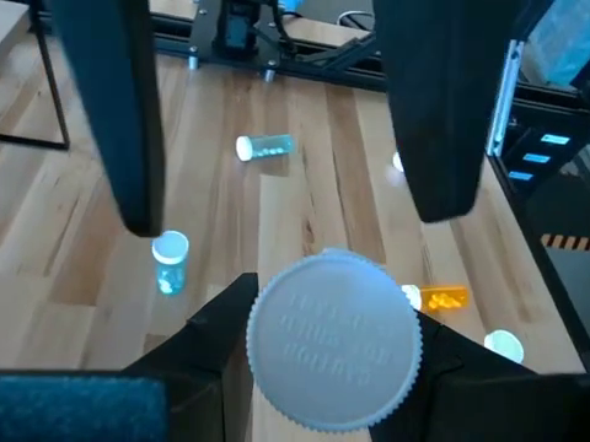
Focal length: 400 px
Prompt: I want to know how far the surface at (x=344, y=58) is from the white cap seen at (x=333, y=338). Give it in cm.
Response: 56.6

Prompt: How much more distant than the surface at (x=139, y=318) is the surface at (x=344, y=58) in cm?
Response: 25.0

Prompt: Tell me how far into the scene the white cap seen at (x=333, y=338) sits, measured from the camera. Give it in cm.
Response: 6.4

